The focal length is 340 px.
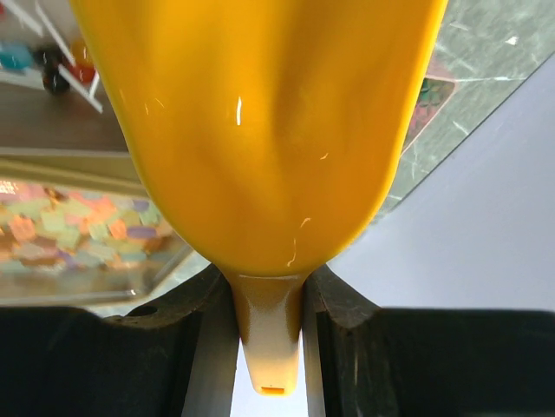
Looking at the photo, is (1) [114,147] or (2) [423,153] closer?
(1) [114,147]

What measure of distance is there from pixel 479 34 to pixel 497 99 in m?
0.142

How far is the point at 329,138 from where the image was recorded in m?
0.072

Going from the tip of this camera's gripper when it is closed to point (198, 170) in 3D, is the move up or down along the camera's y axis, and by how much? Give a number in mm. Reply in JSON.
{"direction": "up", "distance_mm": 27}

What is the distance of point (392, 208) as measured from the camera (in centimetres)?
60.5

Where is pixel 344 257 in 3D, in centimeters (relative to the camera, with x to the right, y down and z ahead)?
(13.2, 11.0, 74.4)

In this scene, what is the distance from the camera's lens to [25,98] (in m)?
0.189

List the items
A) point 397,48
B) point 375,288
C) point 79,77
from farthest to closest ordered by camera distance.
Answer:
point 375,288 > point 79,77 > point 397,48

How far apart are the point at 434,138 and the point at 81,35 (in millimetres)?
404

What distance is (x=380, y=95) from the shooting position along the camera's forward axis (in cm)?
6.6

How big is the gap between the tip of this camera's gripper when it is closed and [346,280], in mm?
625

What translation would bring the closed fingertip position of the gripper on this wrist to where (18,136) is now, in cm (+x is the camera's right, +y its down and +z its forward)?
(-13.1, -5.4, 2.4)

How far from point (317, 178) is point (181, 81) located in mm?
35

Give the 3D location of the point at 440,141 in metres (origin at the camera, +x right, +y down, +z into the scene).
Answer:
(0.212, -0.089, 0.458)

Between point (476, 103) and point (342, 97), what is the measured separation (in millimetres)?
423

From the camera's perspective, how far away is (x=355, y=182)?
0.248ft

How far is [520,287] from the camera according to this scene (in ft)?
1.494

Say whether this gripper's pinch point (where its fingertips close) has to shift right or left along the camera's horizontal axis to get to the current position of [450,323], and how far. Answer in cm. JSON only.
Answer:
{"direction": "right", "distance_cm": 2.1}

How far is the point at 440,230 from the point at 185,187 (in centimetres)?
55.6

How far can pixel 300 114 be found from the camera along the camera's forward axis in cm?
7.0

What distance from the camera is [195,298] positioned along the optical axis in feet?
0.277

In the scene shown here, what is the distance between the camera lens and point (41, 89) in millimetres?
195

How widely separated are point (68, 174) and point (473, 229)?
518mm

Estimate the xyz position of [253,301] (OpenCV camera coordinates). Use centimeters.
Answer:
(-0.9, 2.7, 9.8)

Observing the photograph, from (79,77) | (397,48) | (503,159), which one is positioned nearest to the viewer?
(397,48)

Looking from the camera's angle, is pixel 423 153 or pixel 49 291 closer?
pixel 49 291
